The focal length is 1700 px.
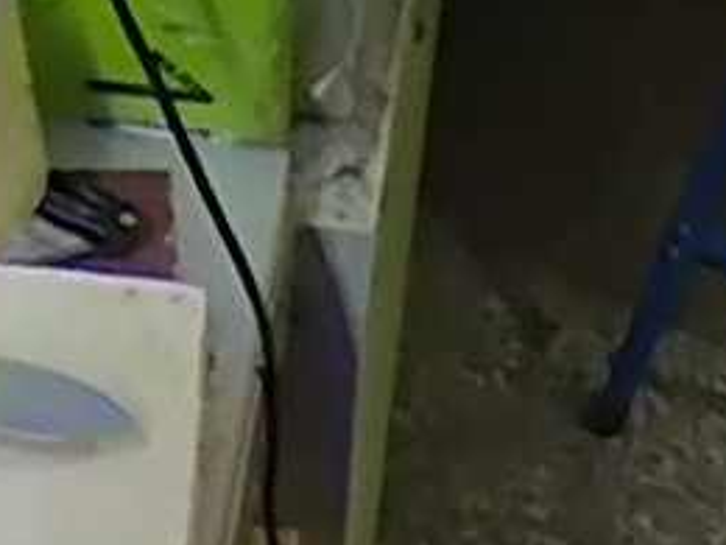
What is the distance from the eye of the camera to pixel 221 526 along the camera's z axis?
41.5 cm

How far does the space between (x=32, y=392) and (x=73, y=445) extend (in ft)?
0.057

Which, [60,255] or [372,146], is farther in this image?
[372,146]

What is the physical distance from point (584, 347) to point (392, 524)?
0.772 ft

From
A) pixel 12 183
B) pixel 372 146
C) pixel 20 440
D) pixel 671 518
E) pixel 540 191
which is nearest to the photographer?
pixel 20 440

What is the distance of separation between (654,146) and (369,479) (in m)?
0.525

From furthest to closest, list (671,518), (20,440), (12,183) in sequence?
1. (671,518)
2. (12,183)
3. (20,440)

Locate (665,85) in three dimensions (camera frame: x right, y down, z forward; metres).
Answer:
(0.275, -0.171, 1.578)

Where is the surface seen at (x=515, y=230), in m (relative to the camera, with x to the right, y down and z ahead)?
(0.156, -0.043, 1.762)

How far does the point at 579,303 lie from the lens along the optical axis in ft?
4.789

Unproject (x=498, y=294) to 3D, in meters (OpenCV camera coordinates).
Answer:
(0.115, 0.019, 1.462)

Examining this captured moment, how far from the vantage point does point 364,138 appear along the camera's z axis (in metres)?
0.558

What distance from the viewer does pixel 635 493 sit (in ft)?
4.290

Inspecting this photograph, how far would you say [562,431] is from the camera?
52.69 inches

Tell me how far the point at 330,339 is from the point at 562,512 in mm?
757

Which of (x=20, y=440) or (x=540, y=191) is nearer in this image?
(x=20, y=440)

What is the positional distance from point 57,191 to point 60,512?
4.43 inches

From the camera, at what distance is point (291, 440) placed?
2.044 feet

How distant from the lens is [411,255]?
1.395 metres

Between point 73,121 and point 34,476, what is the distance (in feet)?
0.451

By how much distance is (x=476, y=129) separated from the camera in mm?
1707

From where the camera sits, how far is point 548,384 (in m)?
1.363

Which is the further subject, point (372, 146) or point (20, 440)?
point (372, 146)
